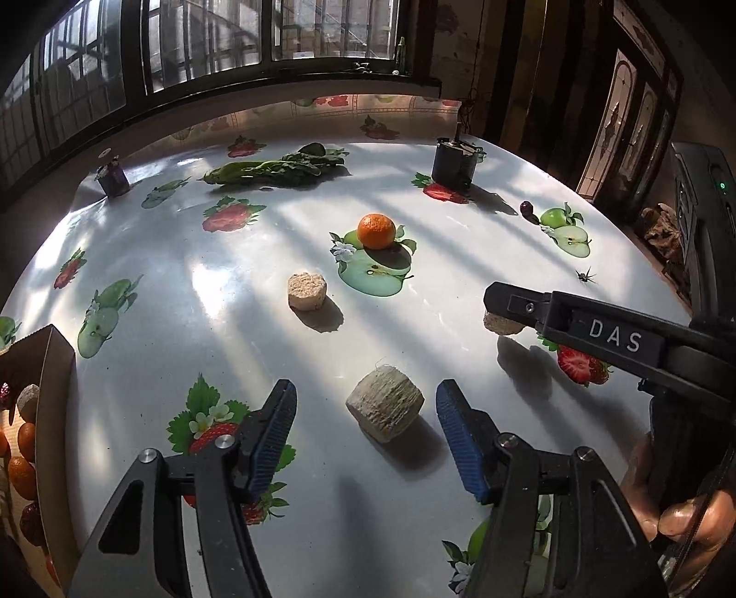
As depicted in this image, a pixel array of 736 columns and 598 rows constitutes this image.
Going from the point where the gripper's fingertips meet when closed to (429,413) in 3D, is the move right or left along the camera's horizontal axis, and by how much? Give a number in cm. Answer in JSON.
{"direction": "right", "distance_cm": 3.6}

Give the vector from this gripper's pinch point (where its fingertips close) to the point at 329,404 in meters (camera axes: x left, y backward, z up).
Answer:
(0.021, -0.023, -0.019)

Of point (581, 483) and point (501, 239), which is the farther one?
point (501, 239)

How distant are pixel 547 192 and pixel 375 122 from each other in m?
0.365

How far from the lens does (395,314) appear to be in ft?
0.651

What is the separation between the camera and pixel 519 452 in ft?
0.219

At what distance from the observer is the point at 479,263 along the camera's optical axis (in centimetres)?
24.2

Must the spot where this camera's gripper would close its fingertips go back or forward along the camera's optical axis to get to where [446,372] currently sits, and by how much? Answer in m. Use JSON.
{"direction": "forward", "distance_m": 0.040}

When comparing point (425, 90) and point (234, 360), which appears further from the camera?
point (425, 90)

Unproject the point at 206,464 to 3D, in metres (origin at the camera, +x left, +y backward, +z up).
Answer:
(0.045, -0.061, -0.043)

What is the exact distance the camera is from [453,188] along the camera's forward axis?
1.117 feet

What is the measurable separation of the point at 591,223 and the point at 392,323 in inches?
12.51

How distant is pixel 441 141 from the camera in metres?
0.326

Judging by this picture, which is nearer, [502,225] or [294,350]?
[294,350]

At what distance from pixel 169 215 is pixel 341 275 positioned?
257mm

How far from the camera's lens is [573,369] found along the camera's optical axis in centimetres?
17.1

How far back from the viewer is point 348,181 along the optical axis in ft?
1.098

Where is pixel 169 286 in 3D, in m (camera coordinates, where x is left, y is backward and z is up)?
(0.173, -0.203, 0.021)

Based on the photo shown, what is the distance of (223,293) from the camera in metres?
0.201

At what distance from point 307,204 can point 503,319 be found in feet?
0.763

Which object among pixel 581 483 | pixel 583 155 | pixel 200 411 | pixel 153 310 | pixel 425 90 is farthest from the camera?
pixel 583 155

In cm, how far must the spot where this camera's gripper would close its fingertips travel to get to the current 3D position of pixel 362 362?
4.2

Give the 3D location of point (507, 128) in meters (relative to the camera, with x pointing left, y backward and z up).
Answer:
(-0.647, -0.988, 0.836)

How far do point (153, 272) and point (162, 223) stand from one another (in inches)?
3.98

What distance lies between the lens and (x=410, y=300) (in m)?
0.208

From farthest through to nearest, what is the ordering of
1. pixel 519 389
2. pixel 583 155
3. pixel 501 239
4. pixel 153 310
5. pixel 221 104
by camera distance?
pixel 583 155
pixel 221 104
pixel 501 239
pixel 153 310
pixel 519 389

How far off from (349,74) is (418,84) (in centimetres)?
32.3
